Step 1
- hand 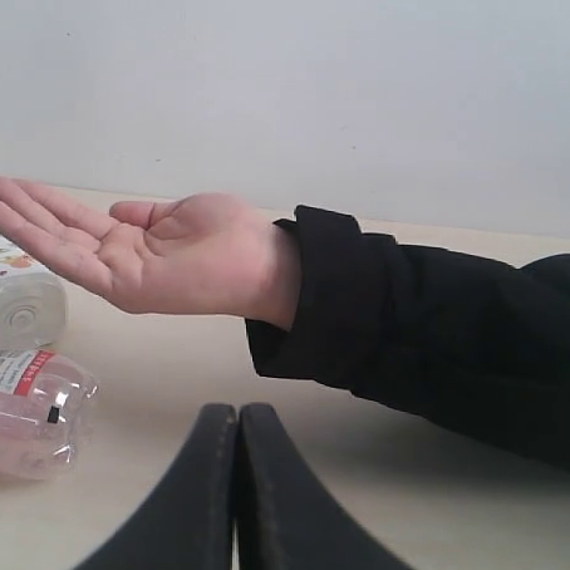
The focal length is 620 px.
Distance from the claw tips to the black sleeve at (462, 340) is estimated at 19.6 cm.
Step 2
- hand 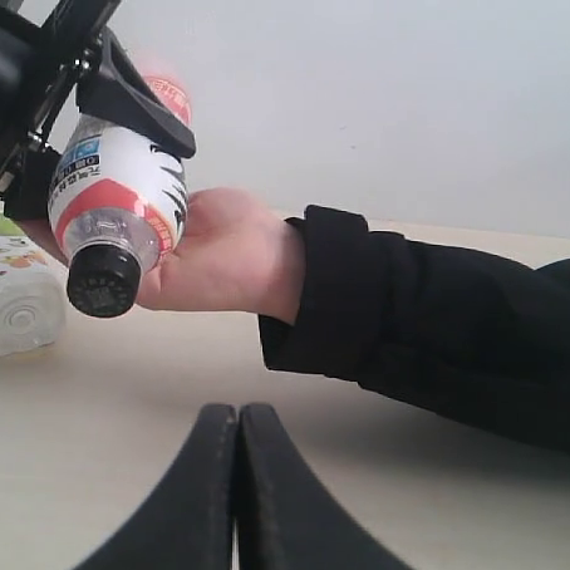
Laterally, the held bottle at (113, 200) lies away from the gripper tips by 4.6 cm to the left.
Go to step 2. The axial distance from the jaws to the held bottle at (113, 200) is 14.2 cm.
